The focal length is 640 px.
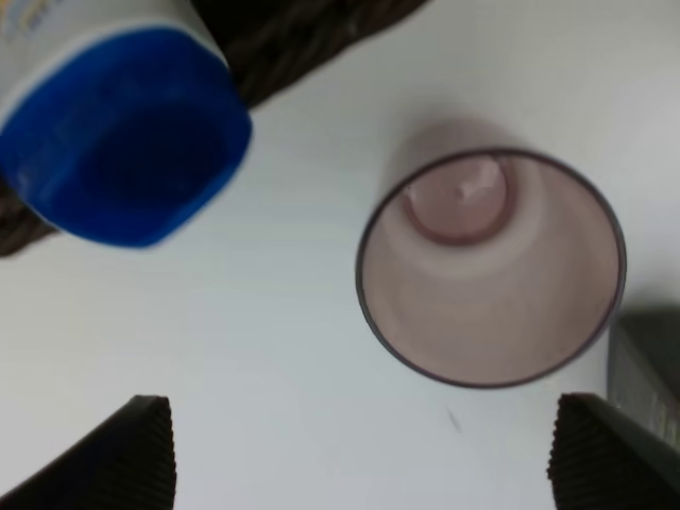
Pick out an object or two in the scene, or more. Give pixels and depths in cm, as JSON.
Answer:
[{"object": "pink cup", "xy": [489, 266], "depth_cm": 26.9}]

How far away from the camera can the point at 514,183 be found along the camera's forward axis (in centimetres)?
25.6

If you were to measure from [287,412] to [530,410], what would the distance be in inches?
4.33

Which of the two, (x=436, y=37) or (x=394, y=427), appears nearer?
(x=436, y=37)

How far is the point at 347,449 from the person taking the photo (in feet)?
1.002

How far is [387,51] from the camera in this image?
0.245 m

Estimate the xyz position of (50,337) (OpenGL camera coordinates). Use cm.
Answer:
(-13.1, -3.9, -29.8)

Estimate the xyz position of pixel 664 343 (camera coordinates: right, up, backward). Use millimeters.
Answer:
(127, -35, -254)

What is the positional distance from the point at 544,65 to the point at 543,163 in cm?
3.7

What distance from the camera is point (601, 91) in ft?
0.799

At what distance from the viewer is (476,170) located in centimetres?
25.6

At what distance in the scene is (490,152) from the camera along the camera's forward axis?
0.253 meters

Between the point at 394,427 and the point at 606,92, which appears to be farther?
the point at 394,427

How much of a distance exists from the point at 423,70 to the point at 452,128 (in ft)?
0.080

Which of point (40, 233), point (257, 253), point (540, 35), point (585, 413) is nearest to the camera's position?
point (585, 413)

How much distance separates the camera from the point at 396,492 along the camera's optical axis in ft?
1.021

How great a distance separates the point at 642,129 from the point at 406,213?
0.094m

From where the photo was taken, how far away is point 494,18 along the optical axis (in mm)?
238
